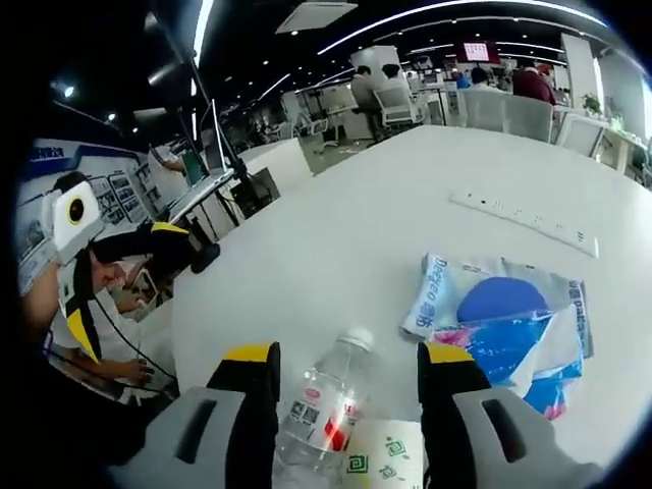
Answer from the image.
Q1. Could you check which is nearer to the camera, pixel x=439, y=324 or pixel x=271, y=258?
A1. Pixel x=439, y=324.

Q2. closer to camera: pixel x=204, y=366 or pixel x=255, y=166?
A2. Pixel x=204, y=366.

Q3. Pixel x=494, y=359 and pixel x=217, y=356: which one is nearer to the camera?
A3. Pixel x=494, y=359.

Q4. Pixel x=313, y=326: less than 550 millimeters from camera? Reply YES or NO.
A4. YES.

